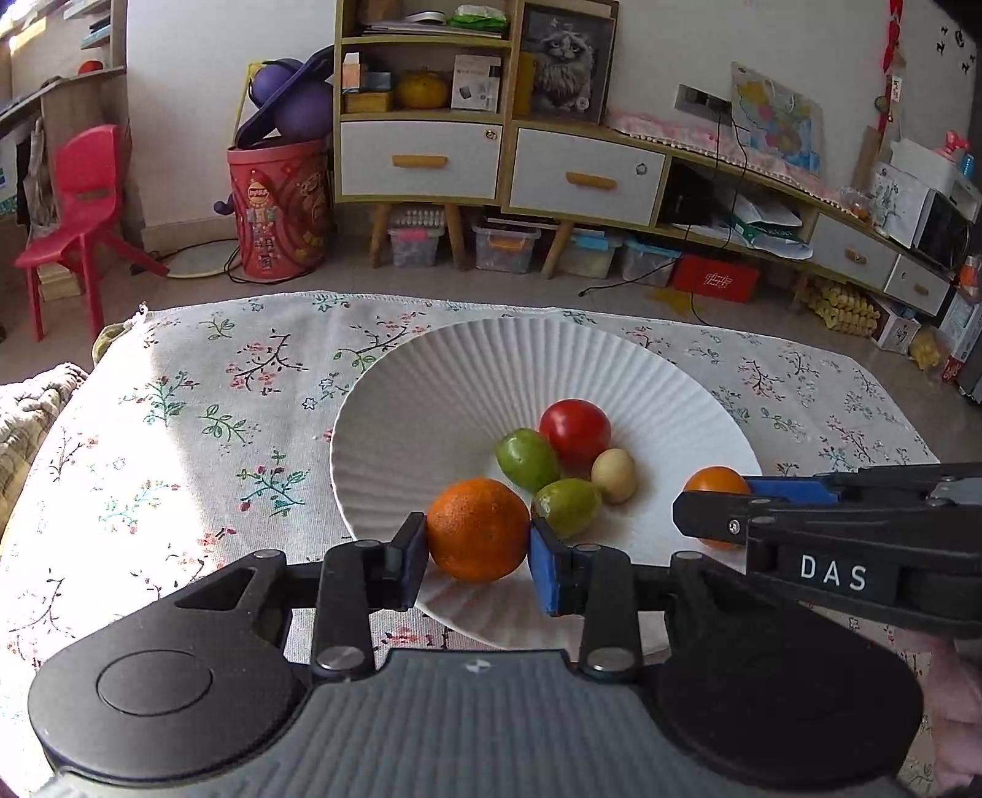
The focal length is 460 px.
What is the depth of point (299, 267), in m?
1.055
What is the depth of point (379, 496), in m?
0.184
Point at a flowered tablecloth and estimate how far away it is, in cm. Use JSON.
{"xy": [185, 399], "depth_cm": 24.5}
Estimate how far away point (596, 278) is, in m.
1.180
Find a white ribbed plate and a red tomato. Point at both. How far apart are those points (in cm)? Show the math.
White ribbed plate: at (491, 368), depth ≈ 26.4 cm
Red tomato: at (576, 428), depth ≈ 22.6 cm
Offset in the image plane ≈ 5.4 cm
Depth offset = 26.4 − 22.6 = 3.8 cm
Total distance = √(offset in the image plane² + depth offset²) = √(5.4² + 3.8²) = 6.6 cm
